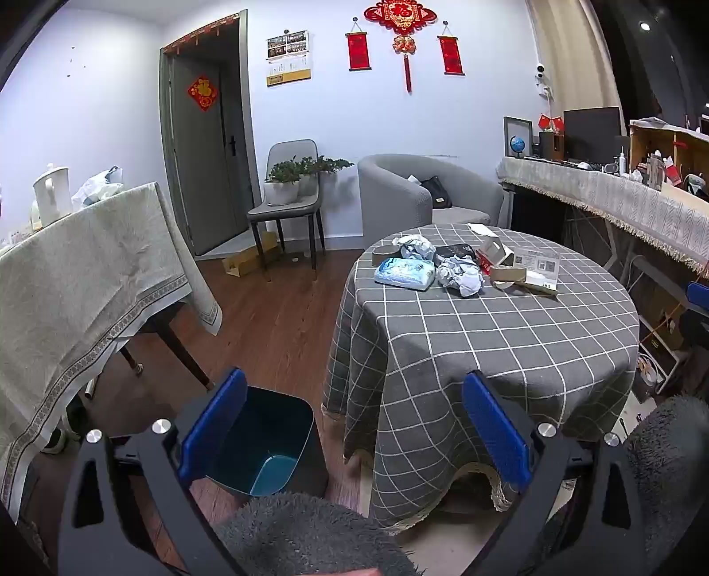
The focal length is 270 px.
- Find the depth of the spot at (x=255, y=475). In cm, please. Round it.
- Approx. 57 cm
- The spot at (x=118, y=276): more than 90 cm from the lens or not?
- No
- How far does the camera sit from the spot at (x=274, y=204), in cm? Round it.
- Approx. 151 cm
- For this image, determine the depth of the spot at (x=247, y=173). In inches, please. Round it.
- Approx. 105 in
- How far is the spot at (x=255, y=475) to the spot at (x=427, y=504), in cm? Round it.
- Approx. 49 cm
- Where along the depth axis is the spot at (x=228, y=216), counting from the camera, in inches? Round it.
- Approx. 100 in
